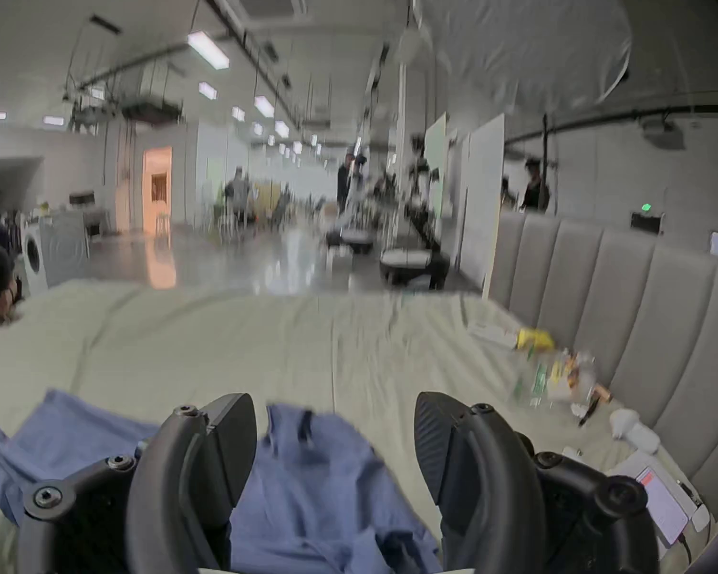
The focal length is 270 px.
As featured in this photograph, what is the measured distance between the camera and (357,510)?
9.54 inches

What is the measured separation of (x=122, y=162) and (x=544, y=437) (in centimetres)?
870.0

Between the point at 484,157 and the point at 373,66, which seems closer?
the point at 484,157

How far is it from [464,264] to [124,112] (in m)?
8.018

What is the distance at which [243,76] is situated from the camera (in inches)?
205.98

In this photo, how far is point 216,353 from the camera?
0.540 m

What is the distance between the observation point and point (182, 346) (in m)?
0.540

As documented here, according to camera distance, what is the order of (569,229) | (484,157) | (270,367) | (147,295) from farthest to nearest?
(484,157) → (147,295) → (569,229) → (270,367)

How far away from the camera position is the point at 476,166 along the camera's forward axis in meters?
2.781

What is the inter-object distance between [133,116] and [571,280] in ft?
26.990

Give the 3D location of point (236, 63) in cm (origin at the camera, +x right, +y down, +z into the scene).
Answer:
(-279.9, -537.3, 453.1)

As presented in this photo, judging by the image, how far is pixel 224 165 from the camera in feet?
20.144

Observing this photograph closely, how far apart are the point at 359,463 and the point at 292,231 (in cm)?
613.6

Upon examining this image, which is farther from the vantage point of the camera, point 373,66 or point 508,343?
point 373,66

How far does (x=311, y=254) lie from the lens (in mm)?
4210

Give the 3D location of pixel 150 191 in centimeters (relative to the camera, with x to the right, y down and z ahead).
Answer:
(-562.2, -261.1, 560.3)

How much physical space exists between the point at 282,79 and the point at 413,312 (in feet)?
26.083

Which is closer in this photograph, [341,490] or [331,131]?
[341,490]

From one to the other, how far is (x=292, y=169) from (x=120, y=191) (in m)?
4.832

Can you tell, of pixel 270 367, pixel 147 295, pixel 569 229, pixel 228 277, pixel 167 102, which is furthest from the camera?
pixel 167 102

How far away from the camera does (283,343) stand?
61.7 cm

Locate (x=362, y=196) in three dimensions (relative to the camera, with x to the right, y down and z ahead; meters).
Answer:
(0.062, -1.332, 3.855)

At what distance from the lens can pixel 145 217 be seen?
5.688 m
